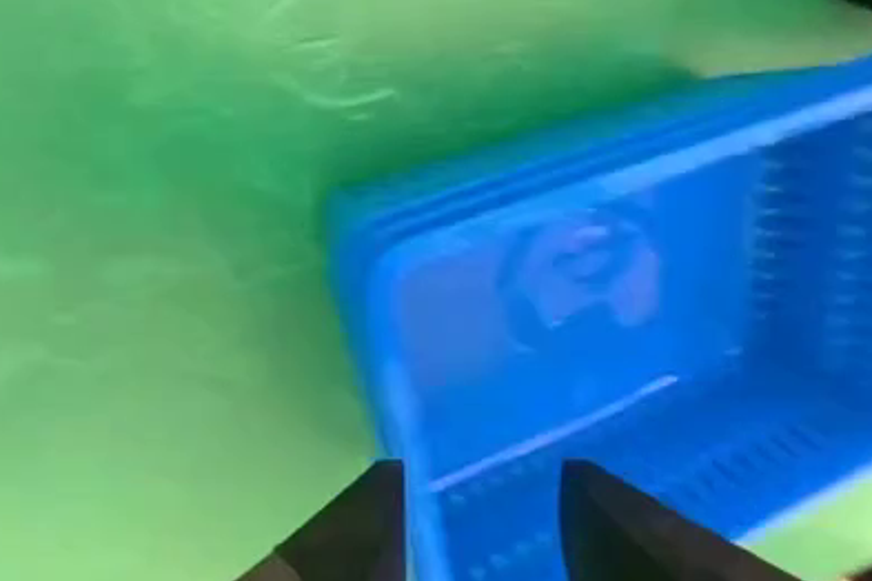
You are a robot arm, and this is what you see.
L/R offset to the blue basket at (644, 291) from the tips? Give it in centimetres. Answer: right 6.0
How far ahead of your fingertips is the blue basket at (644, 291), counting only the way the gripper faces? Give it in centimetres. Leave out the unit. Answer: 12.0
